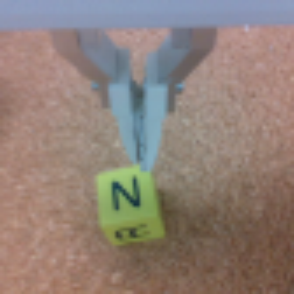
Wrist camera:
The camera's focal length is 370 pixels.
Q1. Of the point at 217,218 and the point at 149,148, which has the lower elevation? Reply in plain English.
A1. It's the point at 217,218.

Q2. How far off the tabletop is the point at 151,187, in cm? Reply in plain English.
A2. It's 3.4 cm up.

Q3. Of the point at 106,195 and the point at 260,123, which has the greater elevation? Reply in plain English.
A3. The point at 106,195 is higher.

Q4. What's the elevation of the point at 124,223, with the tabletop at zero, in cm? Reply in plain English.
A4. It's 2.9 cm up.

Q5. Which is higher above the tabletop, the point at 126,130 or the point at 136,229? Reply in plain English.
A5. It's the point at 126,130.

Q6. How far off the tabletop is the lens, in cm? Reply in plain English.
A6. It's 22.0 cm up.

